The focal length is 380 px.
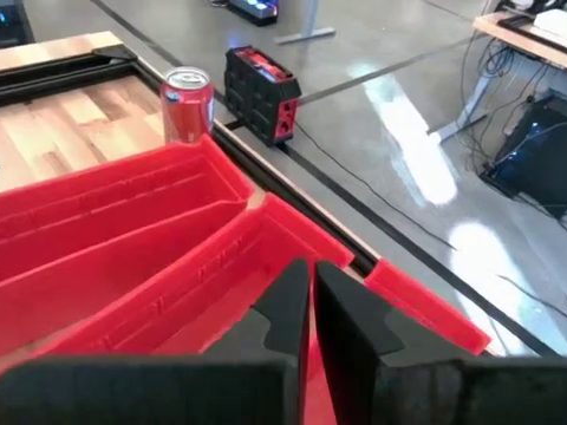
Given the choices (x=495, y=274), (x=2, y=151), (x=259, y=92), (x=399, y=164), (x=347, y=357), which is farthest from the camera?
(x=399, y=164)

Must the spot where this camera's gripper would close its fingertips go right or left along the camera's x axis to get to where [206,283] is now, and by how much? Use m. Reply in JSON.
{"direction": "left", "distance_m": 0.079}

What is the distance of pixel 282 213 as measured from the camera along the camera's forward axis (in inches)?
14.45

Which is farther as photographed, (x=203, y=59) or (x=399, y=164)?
(x=203, y=59)

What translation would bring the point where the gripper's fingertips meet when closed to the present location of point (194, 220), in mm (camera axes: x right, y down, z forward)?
(-89, -11, 237)

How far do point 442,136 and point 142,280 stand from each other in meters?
2.554

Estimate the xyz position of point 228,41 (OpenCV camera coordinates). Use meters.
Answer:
(-0.441, -1.368, 3.062)

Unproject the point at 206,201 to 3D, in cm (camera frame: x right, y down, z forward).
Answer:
(-9.2, -1.3, 45.5)

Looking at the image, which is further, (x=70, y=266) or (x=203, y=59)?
(x=203, y=59)

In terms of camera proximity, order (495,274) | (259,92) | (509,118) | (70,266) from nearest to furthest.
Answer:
(70,266) < (495,274) < (259,92) < (509,118)

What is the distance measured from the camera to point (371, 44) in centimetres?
345.0

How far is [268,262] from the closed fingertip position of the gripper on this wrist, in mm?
303

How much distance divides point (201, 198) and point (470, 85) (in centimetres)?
331.8

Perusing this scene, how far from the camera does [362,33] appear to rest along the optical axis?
359.4cm

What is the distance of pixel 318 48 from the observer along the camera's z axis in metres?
3.234

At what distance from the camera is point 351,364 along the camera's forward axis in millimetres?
72

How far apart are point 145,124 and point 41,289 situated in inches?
13.86

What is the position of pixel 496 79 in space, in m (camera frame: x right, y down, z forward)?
(1.423, -0.888, 2.573)

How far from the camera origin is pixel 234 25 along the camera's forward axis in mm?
3289

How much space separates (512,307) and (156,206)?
69.48 inches

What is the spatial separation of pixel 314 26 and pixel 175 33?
4.210 feet

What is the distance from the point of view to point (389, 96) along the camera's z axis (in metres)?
2.838

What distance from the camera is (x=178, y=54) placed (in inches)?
110.65

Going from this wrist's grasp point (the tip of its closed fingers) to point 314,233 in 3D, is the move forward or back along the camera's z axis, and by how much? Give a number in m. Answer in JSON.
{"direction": "forward", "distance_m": 0.247}

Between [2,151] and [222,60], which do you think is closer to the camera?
[2,151]

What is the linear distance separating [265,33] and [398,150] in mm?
1689

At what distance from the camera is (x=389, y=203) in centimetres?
204.1
